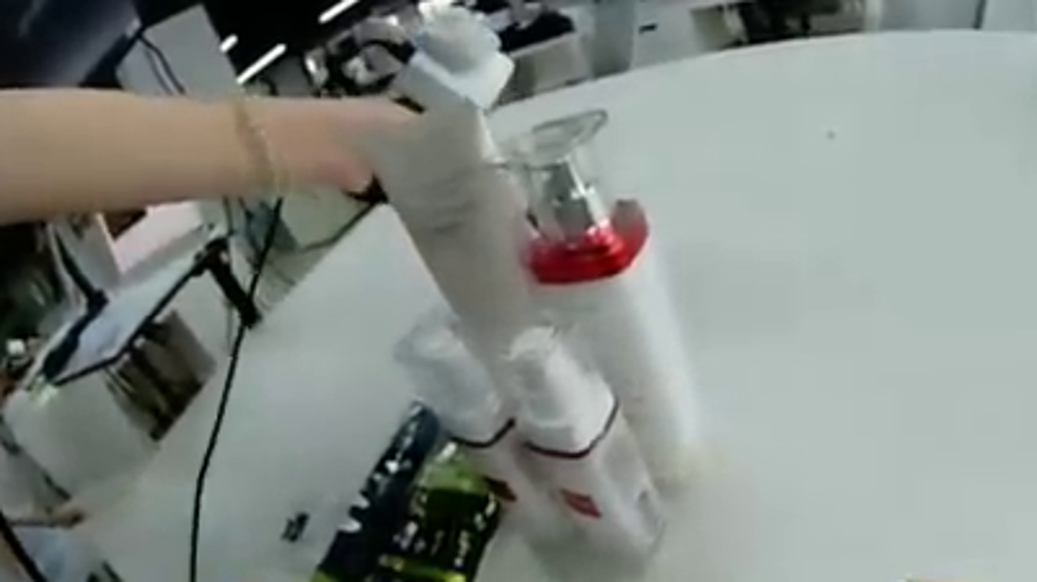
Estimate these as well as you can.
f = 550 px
| the shorter white bottle near <575, 433> breadth (m) | 0.033 |
| sensor-to-shorter white bottle near <575, 433> distance (m) | 0.177 |
